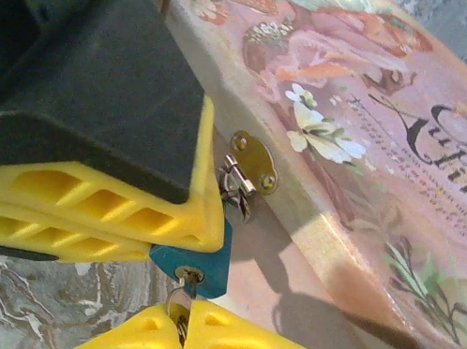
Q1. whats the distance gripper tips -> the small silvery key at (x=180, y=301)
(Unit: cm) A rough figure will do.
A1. 1 cm

